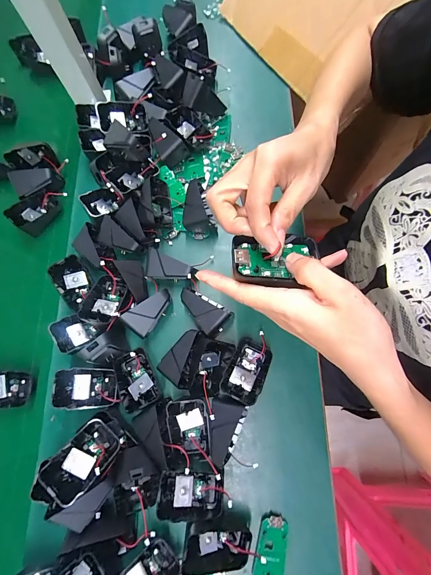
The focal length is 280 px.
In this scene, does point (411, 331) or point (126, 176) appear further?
point (126, 176)

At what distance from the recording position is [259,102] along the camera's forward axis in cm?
46.4

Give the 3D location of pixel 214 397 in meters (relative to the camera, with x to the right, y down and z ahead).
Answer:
(-0.001, 0.131, 0.332)

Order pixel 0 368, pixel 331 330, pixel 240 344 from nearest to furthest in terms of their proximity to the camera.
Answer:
pixel 331 330, pixel 240 344, pixel 0 368

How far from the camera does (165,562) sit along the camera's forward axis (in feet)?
0.975

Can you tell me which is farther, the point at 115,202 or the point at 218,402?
the point at 115,202

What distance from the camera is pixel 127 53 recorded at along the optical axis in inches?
19.08

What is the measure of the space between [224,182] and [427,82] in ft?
0.728

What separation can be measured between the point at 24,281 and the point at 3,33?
25.56 inches

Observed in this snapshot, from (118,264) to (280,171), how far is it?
9.16 inches

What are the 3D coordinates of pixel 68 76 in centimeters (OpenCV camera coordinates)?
(-21.2, -30.4, 40.0)

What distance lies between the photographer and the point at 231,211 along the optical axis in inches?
8.35

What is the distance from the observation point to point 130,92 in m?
0.451

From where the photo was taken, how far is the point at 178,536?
0.311m

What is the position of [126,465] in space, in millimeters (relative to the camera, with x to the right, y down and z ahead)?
(-93, 185, 290)

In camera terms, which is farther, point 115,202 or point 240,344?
point 115,202

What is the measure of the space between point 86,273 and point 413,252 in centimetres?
37.6

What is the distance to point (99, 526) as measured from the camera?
289mm

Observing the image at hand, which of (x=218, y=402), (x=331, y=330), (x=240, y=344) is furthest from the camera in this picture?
(x=240, y=344)

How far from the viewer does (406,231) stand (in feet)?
0.824

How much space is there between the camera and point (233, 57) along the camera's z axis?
0.498 m

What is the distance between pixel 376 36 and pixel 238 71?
10.04 inches

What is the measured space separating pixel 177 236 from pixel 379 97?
0.292 metres
